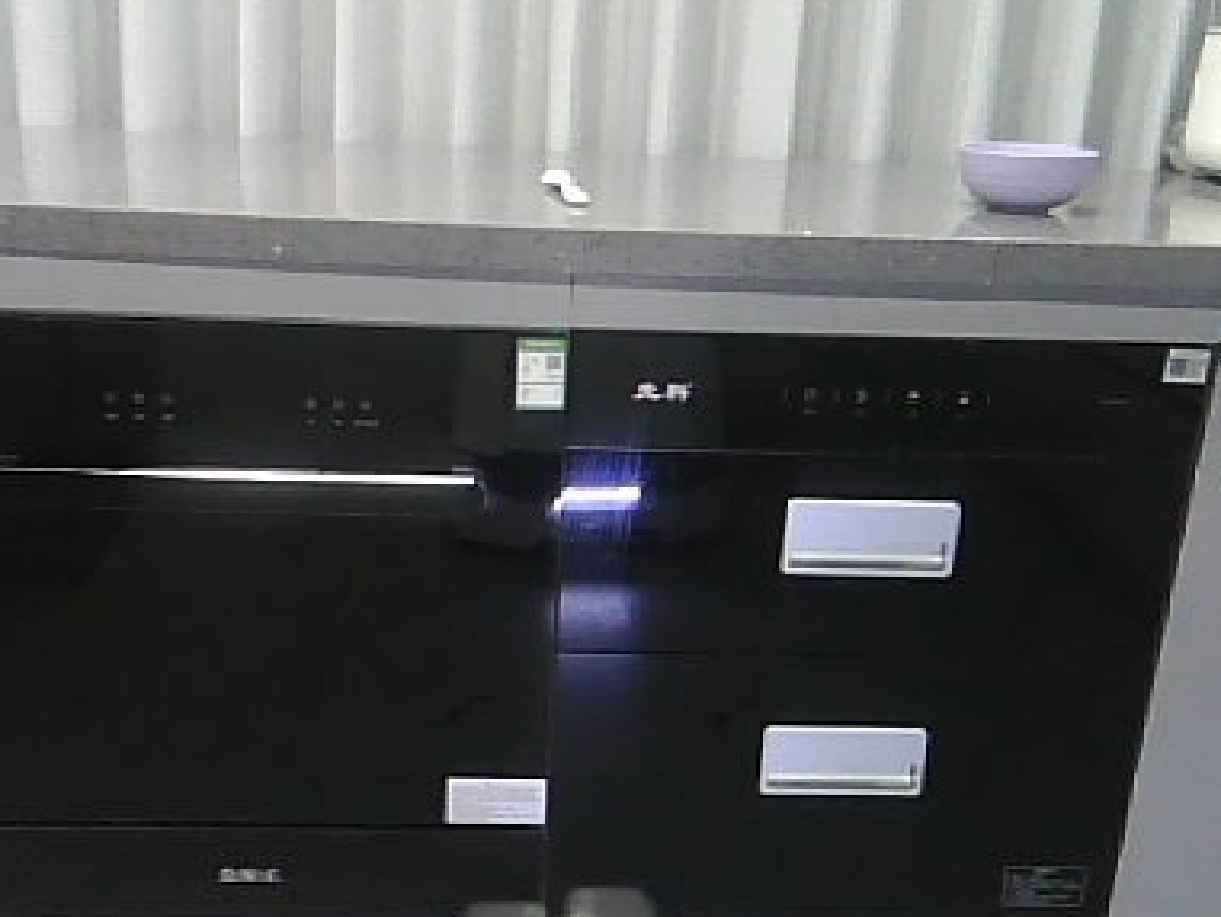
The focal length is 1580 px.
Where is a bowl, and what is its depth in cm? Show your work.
Pixel: (1017, 174)
Endpoints: (963, 177), (1091, 177)
Span in the image = 1091 − 963 = 128 px
Actual span ≈ 12.2 cm
Distance from the camera = focal length × actual span / span in the image = 1580 × 12.2 / 128 = 150.6 cm
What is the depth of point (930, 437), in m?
1.450
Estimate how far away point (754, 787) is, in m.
1.585
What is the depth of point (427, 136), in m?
1.941
